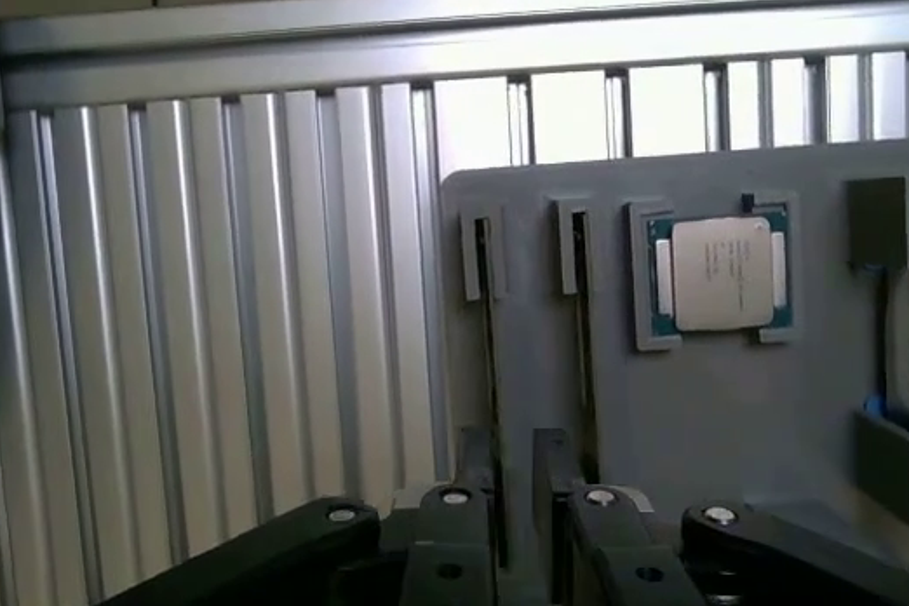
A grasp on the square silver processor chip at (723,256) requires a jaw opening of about 4 cm.
